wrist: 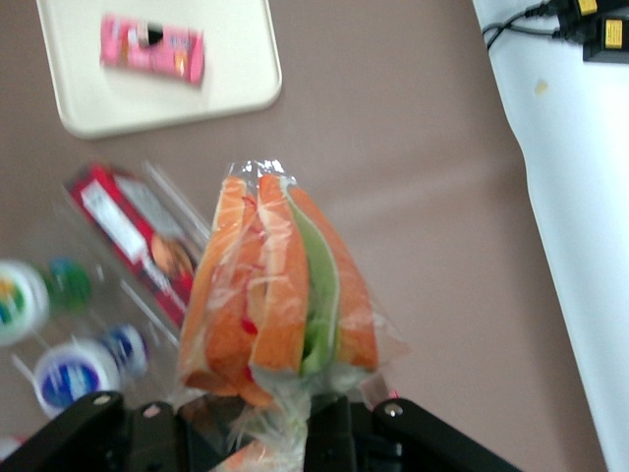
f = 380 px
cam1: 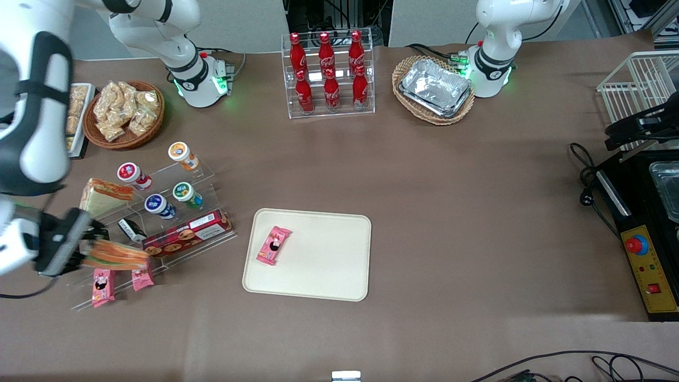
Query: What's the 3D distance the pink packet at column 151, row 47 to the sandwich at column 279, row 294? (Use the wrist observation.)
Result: About 16.9 inches
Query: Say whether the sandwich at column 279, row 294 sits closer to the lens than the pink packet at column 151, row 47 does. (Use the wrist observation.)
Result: Yes
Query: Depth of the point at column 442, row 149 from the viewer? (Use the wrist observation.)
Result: About 18.7 inches
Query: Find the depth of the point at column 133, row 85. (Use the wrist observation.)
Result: About 17.8 inches
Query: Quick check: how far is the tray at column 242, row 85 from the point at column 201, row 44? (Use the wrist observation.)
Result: About 2.4 inches
